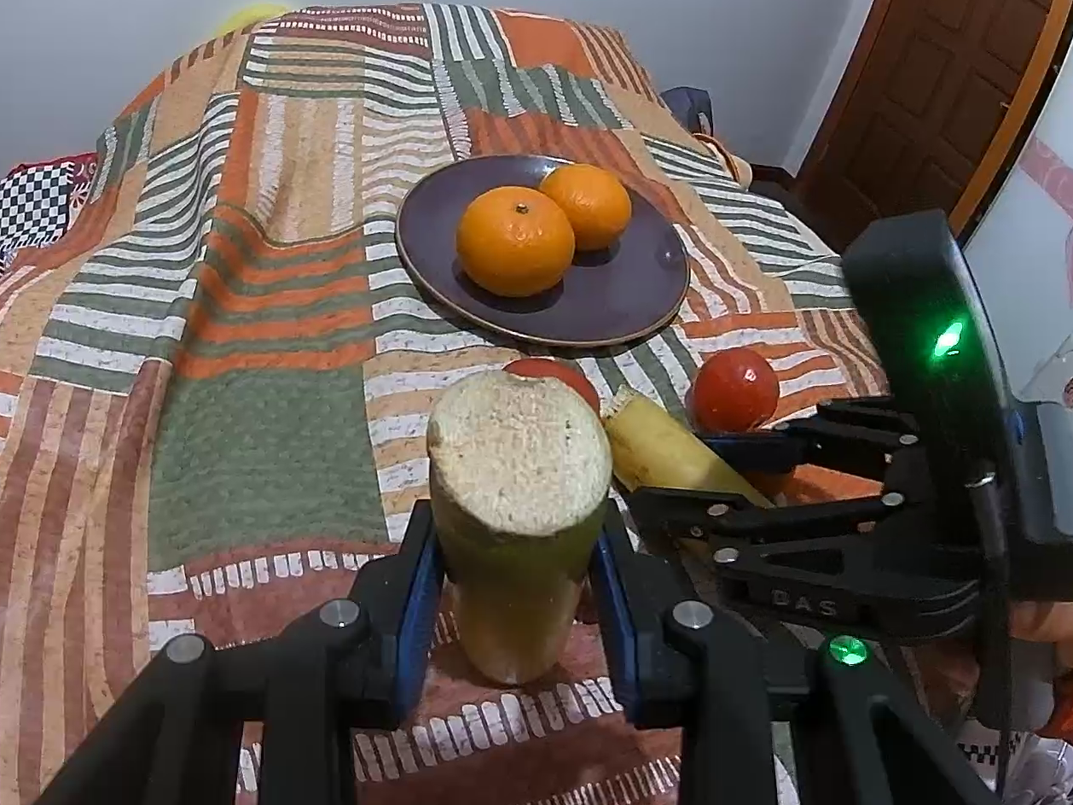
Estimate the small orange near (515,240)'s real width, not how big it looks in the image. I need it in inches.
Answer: Maybe 3 inches.
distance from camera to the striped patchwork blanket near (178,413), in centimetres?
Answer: The depth is 21 centimetres.
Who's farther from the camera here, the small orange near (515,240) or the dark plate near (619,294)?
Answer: Farther: the dark plate
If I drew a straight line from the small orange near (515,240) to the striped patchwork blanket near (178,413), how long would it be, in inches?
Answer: Somewhere around 8 inches.
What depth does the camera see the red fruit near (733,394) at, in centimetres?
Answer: Depth: 24 centimetres.
